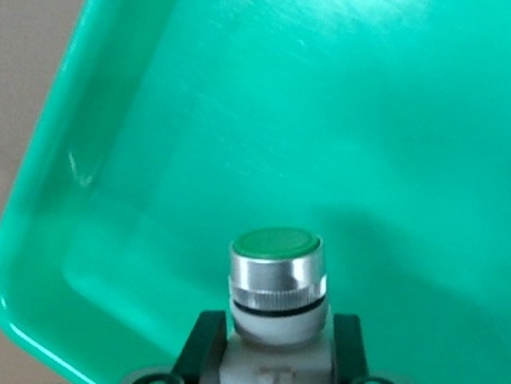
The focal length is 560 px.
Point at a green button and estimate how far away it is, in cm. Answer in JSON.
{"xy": [269, 243], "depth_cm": 15.2}
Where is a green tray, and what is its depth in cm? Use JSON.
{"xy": [373, 28], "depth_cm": 19.7}
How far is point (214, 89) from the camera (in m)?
0.215
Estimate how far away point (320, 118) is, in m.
0.209
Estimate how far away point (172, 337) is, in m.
0.247
